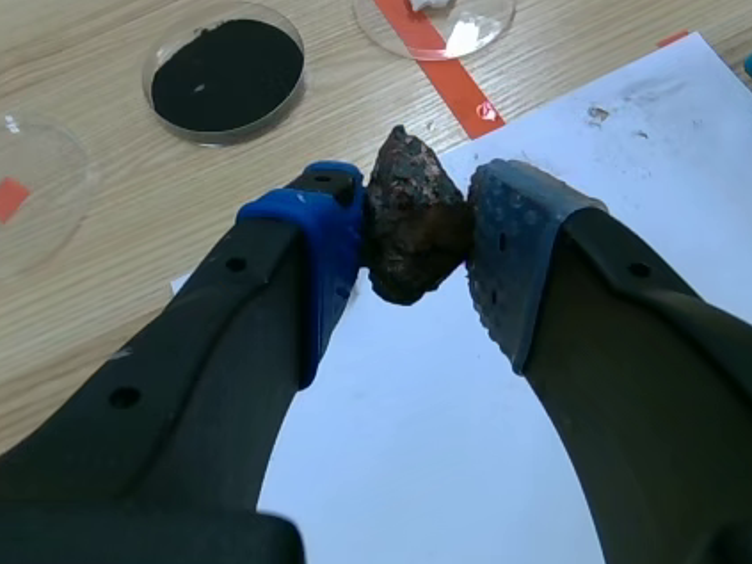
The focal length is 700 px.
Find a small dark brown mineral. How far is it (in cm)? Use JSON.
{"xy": [415, 212], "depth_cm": 13.4}
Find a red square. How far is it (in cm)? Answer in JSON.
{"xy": [4, 200], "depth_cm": 35.4}
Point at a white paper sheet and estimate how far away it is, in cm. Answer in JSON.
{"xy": [424, 475], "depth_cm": 27.5}
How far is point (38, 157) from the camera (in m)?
0.365
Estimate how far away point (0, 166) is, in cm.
36.4
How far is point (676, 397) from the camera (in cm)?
8.5
